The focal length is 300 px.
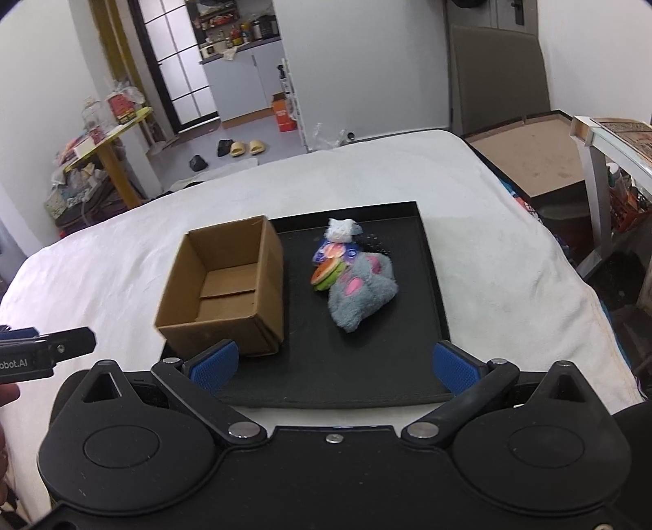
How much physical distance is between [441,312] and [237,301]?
310 millimetres

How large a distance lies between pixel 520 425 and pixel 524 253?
460mm

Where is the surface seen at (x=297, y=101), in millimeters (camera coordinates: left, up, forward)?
(207, 943, 1512)

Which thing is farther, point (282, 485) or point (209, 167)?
point (209, 167)

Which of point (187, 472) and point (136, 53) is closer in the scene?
point (187, 472)

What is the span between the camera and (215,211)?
71.7 cm

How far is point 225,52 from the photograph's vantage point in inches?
80.08

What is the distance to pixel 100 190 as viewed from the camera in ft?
4.106

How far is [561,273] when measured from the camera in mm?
378

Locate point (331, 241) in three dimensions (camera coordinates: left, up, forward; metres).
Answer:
(0.006, 0.046, 0.494)

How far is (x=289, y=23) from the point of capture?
1.194 meters

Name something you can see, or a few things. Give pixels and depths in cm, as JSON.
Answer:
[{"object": "black tray", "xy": [407, 350], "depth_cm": 37.4}, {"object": "crumpled white wad", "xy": [342, 228], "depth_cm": 48.9}, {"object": "white blanket", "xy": [509, 228], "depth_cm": 47.0}, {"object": "small burger plush", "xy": [326, 275], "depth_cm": 43.2}, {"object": "blue packet", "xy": [332, 251], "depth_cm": 48.9}]

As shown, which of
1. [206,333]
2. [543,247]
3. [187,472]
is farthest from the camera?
[543,247]

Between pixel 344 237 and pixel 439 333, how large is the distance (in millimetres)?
212

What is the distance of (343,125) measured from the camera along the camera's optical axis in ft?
5.389

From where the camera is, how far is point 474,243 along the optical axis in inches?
18.50

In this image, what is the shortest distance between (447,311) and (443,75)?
1665 mm

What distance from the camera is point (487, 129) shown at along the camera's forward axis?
2.409ft
